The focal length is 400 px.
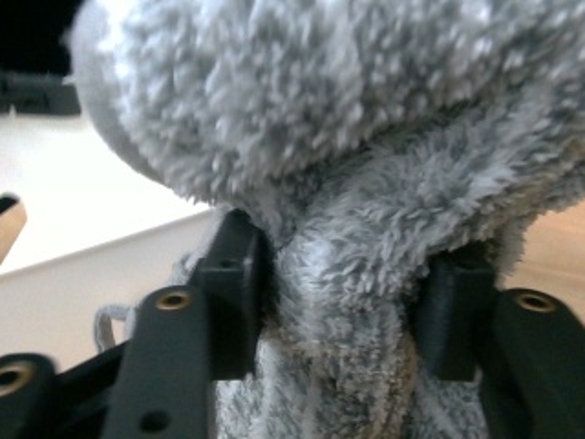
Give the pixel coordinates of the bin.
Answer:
(68, 266)

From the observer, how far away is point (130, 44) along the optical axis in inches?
2.37

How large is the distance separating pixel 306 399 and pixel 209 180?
0.053m

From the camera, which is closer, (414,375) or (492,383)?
(492,383)

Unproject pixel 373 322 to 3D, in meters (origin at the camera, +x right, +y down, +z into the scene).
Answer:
(0.016, 0.020, 0.078)

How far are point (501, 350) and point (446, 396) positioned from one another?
0.110 ft

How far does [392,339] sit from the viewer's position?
80mm

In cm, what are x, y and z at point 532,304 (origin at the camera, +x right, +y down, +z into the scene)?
(4.3, 1.5, 7.0)

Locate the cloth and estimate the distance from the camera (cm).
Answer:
(361, 110), 6.1 cm

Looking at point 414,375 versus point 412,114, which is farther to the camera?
point 414,375

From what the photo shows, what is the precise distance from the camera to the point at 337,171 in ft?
0.242

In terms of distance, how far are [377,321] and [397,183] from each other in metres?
0.027

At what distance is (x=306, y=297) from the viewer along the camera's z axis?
7.7 centimetres

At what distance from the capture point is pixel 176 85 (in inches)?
2.42

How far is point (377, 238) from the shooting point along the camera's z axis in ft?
0.240

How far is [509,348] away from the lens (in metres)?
0.062

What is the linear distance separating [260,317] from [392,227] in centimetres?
3.3

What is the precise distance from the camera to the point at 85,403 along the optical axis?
0.209 ft
